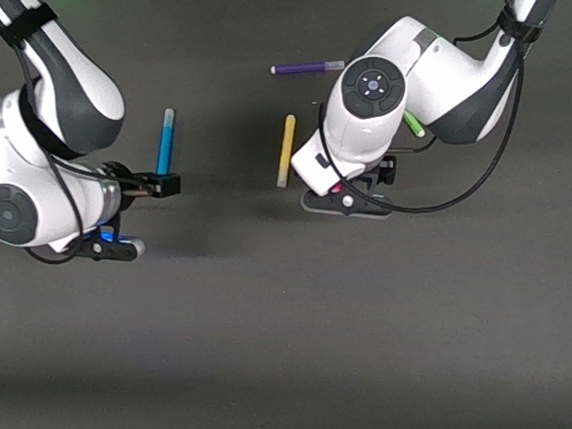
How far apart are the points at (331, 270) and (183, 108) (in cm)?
38.9
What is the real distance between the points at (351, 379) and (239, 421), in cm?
18.2
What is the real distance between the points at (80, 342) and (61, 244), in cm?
25.5
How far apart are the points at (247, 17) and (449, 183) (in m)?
0.476
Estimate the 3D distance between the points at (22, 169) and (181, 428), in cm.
49.5
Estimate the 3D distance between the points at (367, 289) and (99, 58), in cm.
63.8
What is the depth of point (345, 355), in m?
1.005
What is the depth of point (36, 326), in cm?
103.6
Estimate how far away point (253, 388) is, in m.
0.995
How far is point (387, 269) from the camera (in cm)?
105.0
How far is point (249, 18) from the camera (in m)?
1.212
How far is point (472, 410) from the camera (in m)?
0.971
